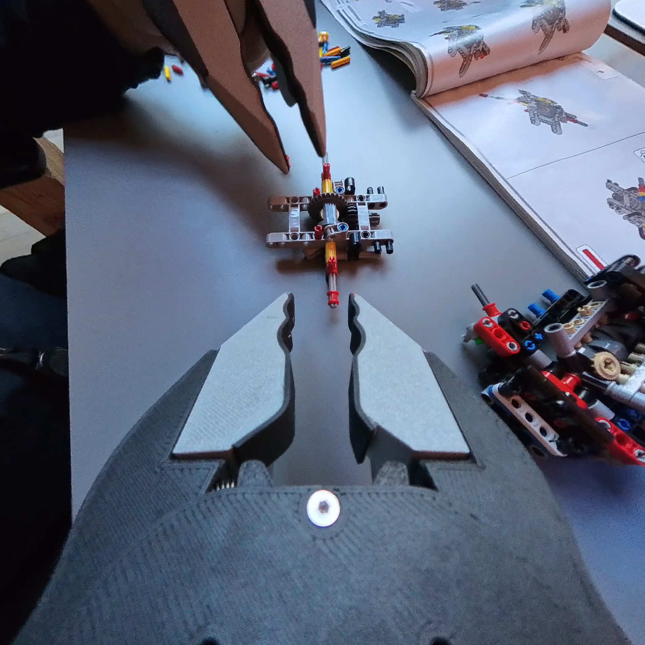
- Find the distance between the point at (361, 287) and the point at (419, 270). (in cm) No need to be exact.
- 4 cm
- Which is further into the scene, the point at (410, 53) or the point at (361, 287)?
- the point at (410, 53)
- How far away from the viewer does the point at (185, 307) sit? (in cm) No need to be exact.
- 18 cm
